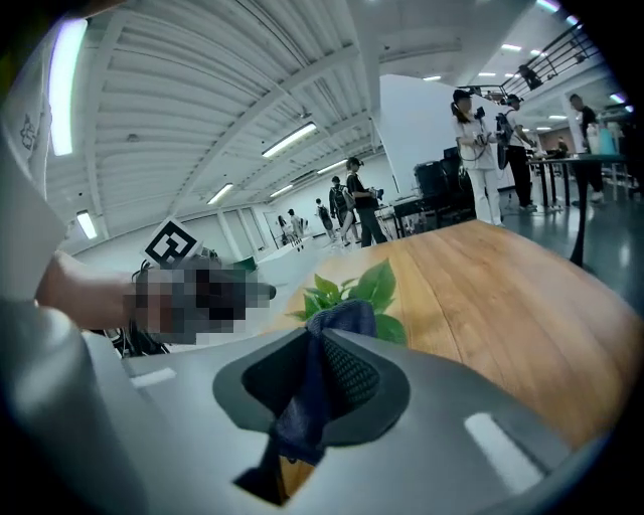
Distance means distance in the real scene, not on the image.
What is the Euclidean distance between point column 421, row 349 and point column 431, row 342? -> 2.7 cm.
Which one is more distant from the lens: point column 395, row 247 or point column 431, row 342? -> Point column 395, row 247.
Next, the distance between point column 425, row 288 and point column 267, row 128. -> 329.7 cm.
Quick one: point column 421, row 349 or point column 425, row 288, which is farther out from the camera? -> Point column 425, row 288.
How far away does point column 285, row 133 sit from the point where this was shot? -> 264.8 cm.
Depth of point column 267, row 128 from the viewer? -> 225.4 cm.
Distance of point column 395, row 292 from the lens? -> 43.5 cm.
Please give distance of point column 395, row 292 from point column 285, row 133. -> 355.7 cm.
